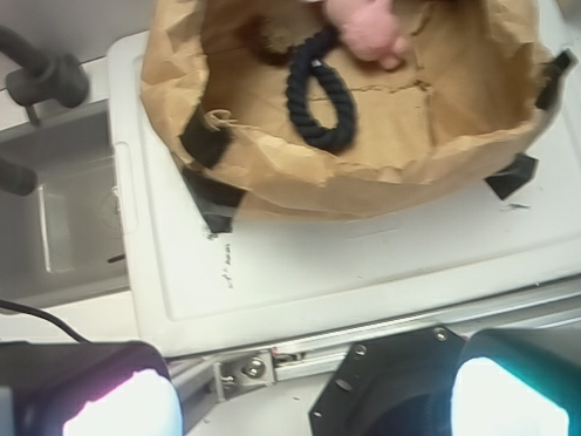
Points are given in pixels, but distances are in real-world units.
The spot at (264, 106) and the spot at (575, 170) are 255 mm apart.
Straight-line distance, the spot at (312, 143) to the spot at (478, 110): 136 mm.
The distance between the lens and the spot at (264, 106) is 327 mm.
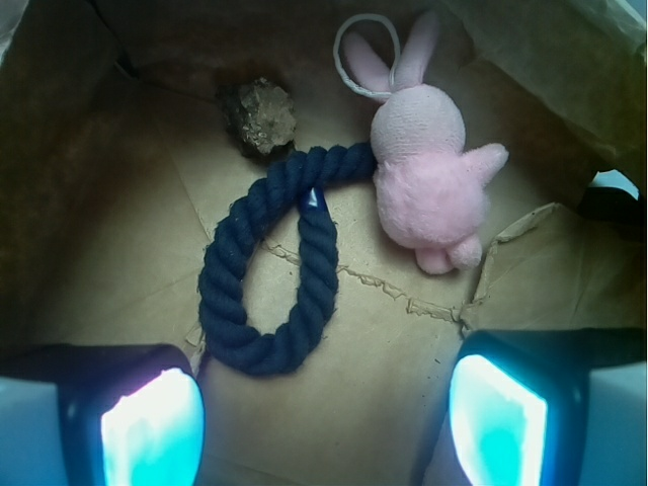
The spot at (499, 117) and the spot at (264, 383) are 157 mm apart.
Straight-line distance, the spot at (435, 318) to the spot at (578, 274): 70 mm.
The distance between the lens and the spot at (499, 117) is 148 mm.
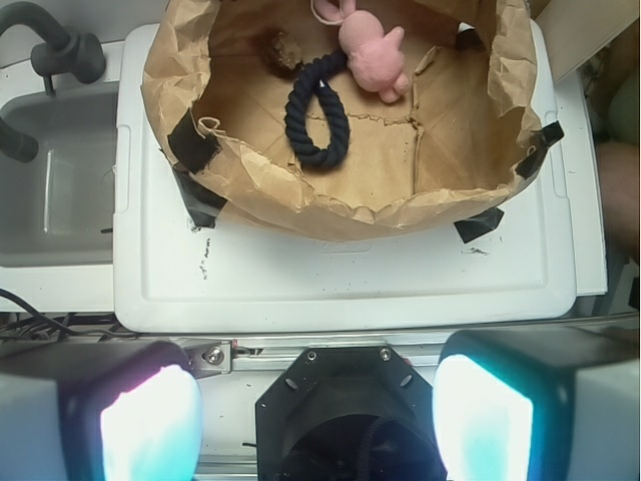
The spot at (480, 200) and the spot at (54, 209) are 393 mm apart.
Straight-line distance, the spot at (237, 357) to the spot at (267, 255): 90 mm.
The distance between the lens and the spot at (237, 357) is 279 mm.
